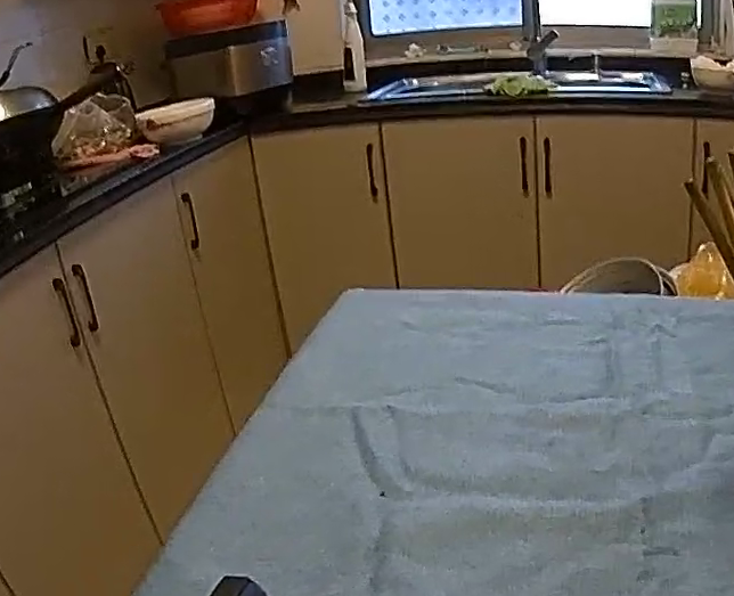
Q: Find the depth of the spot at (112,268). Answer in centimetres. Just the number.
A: 129
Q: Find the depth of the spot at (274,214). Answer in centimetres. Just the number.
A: 186
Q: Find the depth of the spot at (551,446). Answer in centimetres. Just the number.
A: 48
